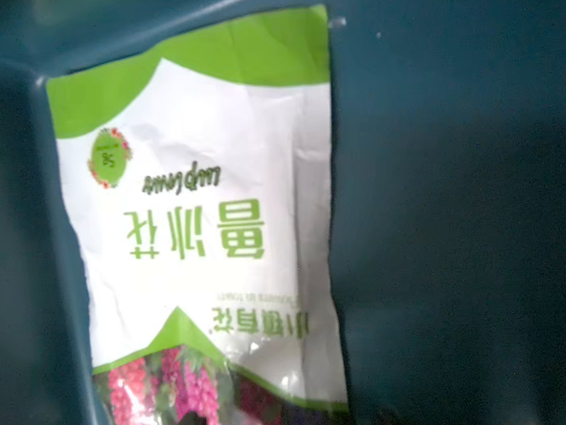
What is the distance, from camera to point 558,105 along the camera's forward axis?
3.07 inches

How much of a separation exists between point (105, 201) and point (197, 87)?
2.04 inches

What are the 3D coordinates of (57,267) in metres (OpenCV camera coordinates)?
(-0.090, 0.021, 0.133)

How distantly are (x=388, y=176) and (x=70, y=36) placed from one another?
10.9cm

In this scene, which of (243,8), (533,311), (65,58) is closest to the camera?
(533,311)

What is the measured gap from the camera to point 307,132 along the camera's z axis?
0.10 meters

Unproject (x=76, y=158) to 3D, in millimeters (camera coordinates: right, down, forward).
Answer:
(-77, -18, 127)

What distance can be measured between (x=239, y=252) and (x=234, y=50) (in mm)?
56

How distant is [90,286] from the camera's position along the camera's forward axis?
0.13 meters

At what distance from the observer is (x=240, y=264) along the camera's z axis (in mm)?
104

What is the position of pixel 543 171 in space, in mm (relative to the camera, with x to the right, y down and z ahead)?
(60, -9, 79)

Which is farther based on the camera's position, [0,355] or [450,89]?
[0,355]

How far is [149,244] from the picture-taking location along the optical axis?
4.56 inches

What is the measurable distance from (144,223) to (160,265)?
15 millimetres

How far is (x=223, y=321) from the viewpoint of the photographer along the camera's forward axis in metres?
0.11

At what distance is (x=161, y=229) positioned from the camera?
11.3 centimetres

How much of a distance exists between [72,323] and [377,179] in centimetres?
13.0

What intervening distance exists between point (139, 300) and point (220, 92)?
0.07 m

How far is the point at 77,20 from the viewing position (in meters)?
0.11

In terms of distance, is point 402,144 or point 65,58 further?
point 65,58

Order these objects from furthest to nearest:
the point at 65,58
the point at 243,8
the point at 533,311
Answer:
1. the point at 65,58
2. the point at 243,8
3. the point at 533,311

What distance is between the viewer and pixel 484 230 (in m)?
0.08

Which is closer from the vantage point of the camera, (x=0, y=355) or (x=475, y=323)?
(x=475, y=323)
